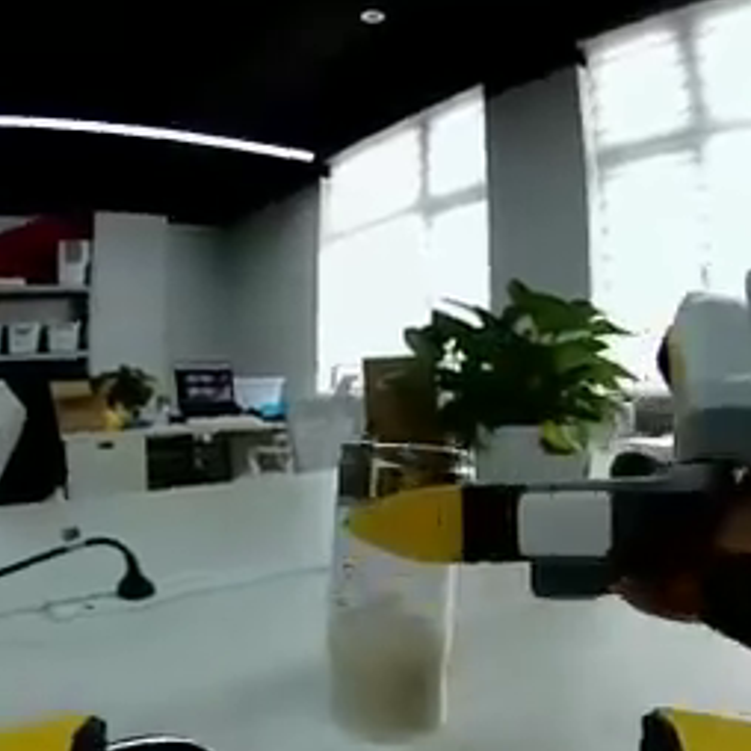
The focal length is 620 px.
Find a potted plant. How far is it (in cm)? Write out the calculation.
Pixel: (527, 382)
Edge pixels: (438, 421), (609, 355)
Size in pixels = sqrt((609 - 438)**2 + (421 - 355)**2) = 183 px
Real size ~ 30.1 cm
Distance from the camera = focal length * real size / size in pixels = 620 * 30.1 / 183 = 102.0 cm
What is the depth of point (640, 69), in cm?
226.8
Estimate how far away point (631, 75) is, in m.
2.308
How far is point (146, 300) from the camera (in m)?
4.857
